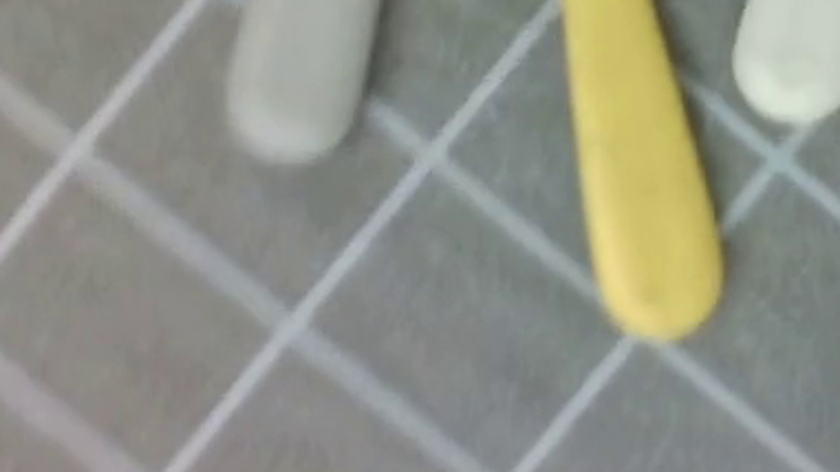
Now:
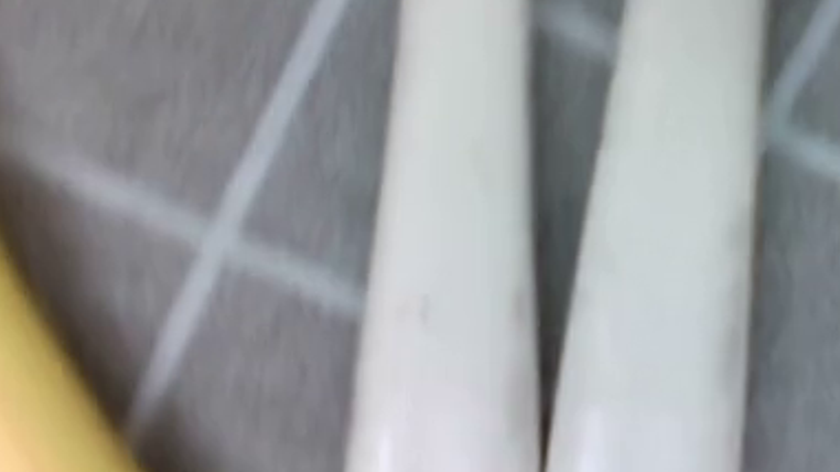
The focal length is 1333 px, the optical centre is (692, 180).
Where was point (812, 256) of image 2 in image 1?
out of view
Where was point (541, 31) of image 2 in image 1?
out of view
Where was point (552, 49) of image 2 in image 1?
out of view
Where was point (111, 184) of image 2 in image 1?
out of view
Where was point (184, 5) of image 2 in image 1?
out of view
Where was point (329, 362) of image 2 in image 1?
out of view
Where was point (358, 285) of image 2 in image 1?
out of view
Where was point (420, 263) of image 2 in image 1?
out of view
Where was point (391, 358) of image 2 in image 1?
out of view
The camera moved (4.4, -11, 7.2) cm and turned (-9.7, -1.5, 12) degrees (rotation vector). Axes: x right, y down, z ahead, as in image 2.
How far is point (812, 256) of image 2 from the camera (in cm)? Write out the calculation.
In image 1: out of view, so can't triangulate
Estimated depth ≈ 15.1 cm
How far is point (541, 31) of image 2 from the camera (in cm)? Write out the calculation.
In image 1: out of view, so can't triangulate
Estimated depth ≈ 14.4 cm
